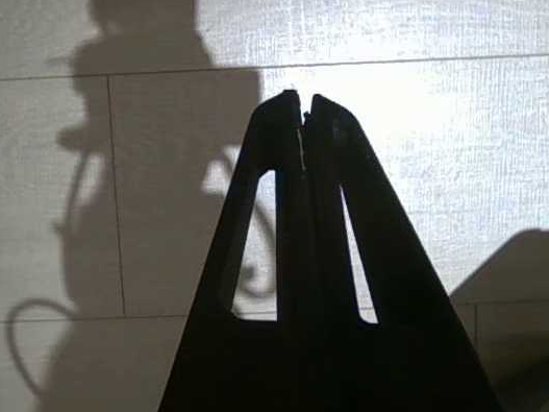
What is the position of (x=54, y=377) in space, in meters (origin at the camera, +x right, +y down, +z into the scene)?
(-0.185, 0.143, 0.576)

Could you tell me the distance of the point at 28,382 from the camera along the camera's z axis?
57.7 cm

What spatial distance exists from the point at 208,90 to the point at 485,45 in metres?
0.22

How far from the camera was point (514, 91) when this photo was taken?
53.8 centimetres

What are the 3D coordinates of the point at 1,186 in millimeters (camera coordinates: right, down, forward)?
(-220, -16, 538)

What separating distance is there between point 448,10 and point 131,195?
28.8 cm

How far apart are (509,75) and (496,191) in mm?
93

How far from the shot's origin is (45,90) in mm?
523

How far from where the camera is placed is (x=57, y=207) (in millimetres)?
543

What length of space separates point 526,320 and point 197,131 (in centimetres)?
31.1

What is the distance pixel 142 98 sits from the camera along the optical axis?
0.53m

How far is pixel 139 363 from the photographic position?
0.57 meters

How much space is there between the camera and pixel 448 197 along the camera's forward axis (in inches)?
21.82

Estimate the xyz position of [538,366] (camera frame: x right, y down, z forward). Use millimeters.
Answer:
(218, 132, 587)

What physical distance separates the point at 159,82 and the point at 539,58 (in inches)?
11.73

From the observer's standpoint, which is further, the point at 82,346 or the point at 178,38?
the point at 82,346

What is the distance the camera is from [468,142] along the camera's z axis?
0.55 m

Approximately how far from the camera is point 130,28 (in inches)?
20.32

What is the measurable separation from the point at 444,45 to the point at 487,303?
0.21 meters
